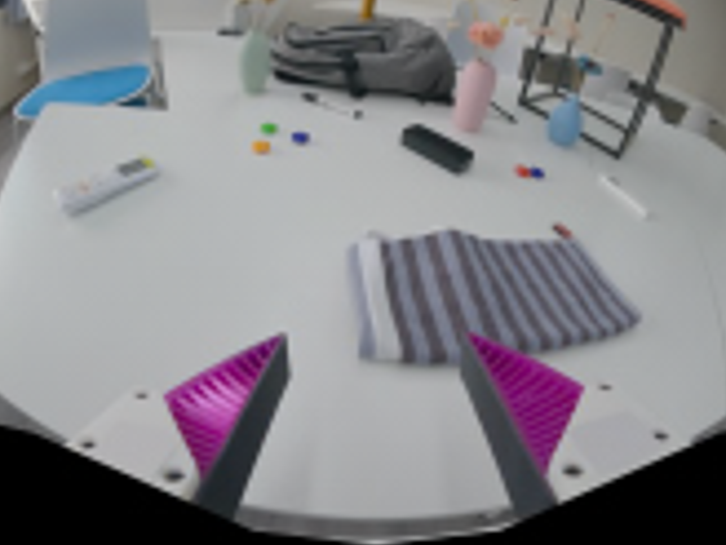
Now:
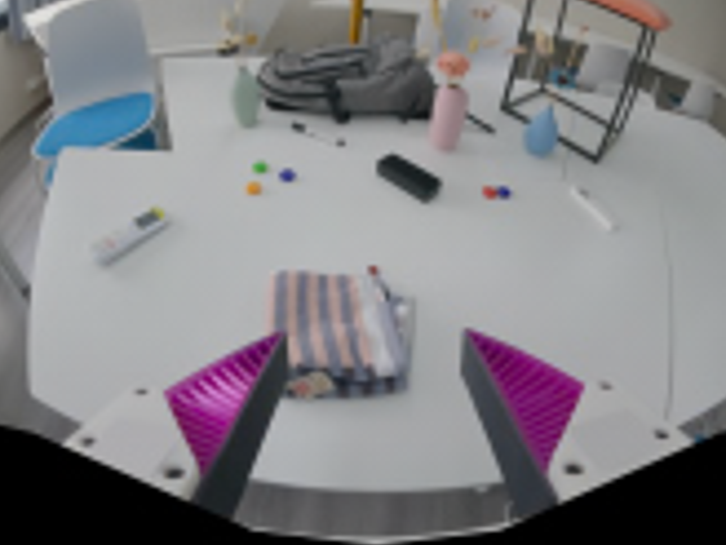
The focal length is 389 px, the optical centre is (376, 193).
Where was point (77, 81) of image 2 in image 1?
[70, 49]
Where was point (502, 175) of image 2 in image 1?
[531, 157]
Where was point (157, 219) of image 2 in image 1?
[144, 167]
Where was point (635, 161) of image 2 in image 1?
[652, 163]
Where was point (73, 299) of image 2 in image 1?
[30, 250]
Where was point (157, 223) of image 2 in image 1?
[143, 172]
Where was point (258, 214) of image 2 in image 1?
[265, 173]
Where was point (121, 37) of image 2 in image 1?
[123, 5]
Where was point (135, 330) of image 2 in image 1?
[99, 290]
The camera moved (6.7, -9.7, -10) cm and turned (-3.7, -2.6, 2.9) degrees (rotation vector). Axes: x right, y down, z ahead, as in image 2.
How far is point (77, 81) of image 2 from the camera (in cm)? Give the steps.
In image 1: (70, 49)
Lens distortion: too large to triangulate
Depth ≈ 103.3 cm
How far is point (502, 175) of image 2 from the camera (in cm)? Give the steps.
In image 1: (531, 157)
Lens distortion: too large to triangulate
Depth ≈ 84.9 cm
